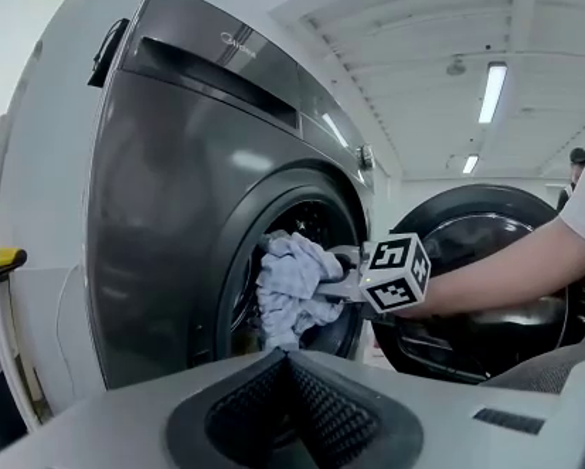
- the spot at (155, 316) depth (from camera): 14.0 cm.
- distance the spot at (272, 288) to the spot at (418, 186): 594.4 cm.
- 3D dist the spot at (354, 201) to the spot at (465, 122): 401.1 cm.
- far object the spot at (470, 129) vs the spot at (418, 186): The spot at (418, 186).
